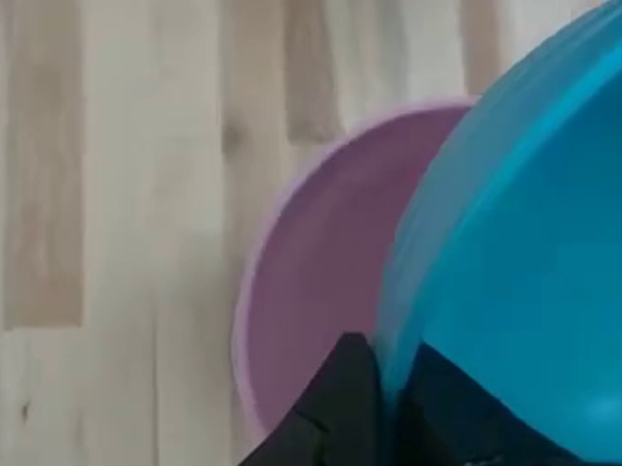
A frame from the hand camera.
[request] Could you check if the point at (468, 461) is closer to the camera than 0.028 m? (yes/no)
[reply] no
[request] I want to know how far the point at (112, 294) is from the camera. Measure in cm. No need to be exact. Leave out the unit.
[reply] 37
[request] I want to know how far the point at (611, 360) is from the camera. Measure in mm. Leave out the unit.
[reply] 146
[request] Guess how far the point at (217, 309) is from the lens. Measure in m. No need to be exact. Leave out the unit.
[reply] 0.38
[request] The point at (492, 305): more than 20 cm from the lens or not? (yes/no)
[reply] no
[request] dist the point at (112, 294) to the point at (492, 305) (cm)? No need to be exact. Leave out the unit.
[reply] 29
